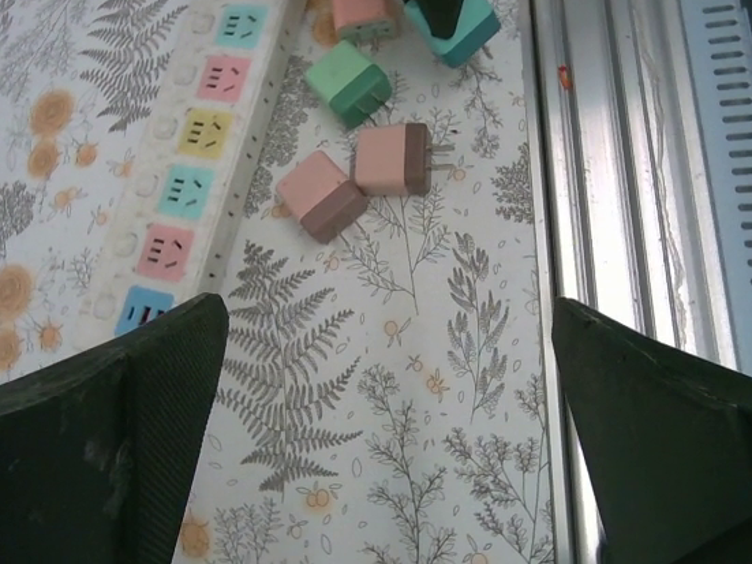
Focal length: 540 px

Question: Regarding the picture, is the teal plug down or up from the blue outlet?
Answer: up

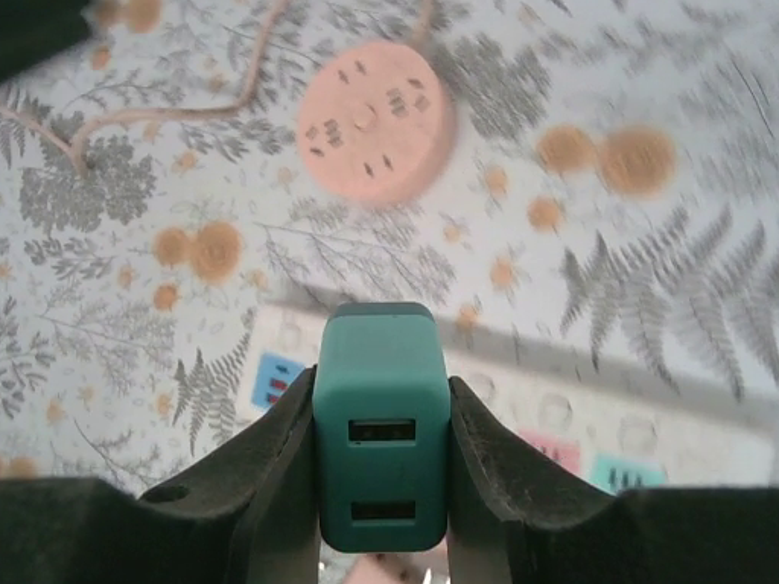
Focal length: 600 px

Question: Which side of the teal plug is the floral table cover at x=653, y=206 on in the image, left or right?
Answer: right

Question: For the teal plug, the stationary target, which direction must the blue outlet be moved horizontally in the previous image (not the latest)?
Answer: right

